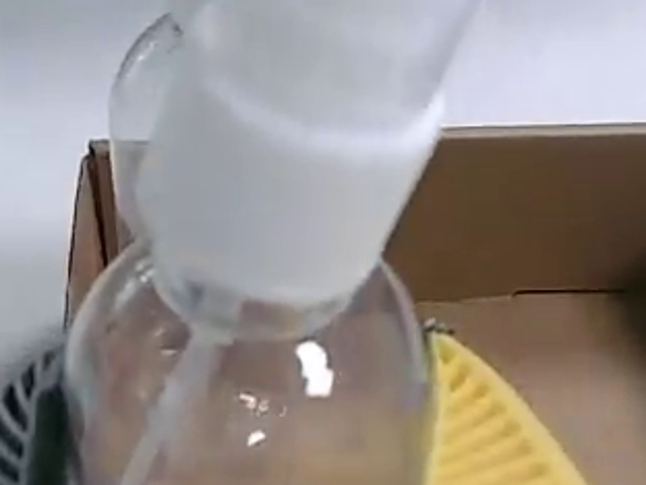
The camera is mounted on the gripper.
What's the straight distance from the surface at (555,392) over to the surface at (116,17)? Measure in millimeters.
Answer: They're about 213 mm apart.
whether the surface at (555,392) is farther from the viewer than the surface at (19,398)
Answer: Yes.
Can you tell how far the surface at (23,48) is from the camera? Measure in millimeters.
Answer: Roughly 328 mm.
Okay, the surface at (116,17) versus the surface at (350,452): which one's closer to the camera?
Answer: The surface at (350,452) is in front.
